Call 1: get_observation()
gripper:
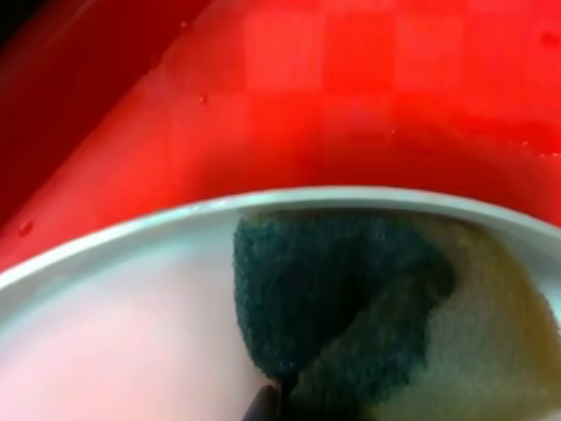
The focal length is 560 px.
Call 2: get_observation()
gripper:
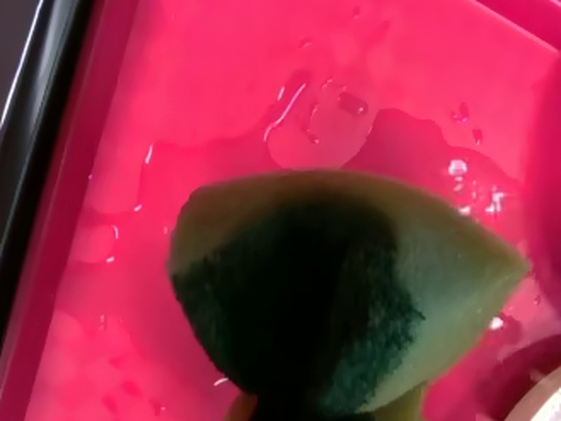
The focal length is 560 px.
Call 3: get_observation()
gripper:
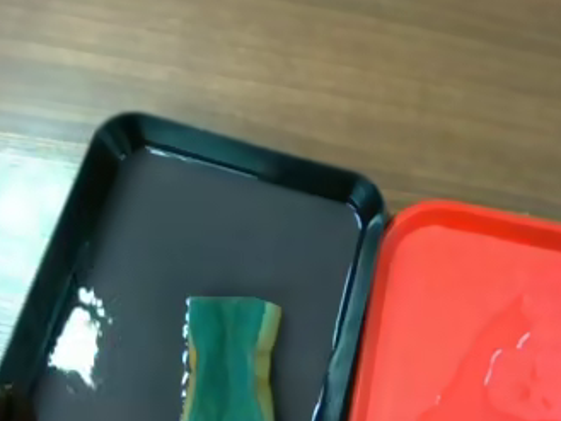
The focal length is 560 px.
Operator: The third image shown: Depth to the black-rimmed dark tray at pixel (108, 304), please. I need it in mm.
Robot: Around 358 mm.
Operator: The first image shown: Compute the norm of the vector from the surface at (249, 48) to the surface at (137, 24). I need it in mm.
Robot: Somewhere around 18 mm.
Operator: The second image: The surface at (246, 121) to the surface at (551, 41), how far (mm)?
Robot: Straight line: 149 mm.
